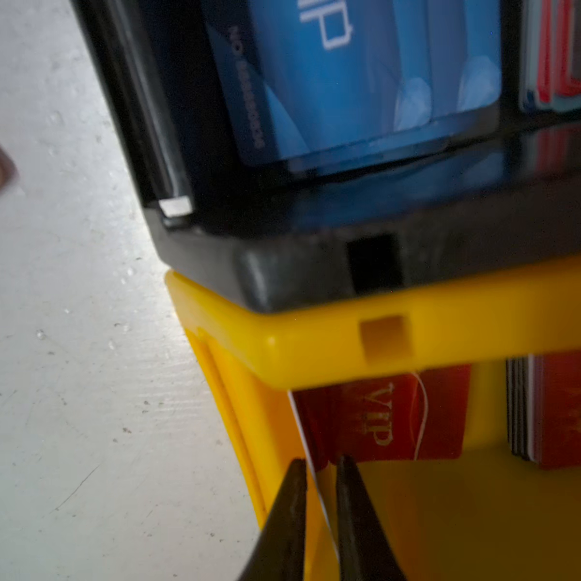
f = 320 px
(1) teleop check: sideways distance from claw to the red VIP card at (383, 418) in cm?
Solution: right 2.6 cm
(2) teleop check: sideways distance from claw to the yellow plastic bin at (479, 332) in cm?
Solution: right 2.1 cm
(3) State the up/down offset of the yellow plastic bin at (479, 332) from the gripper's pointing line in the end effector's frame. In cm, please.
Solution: up 6.4 cm
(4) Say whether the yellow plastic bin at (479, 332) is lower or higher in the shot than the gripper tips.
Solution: higher
